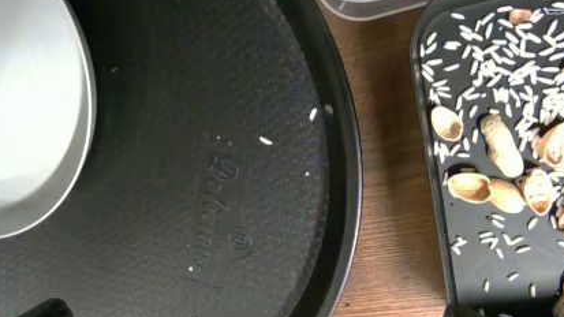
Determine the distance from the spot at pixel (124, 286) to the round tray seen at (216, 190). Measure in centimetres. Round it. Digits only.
9
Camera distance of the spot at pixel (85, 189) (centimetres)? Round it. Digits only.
26
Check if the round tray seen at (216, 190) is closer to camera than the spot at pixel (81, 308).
Yes
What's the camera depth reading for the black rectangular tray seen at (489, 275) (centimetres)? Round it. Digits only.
24
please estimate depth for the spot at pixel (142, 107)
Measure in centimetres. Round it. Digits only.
24
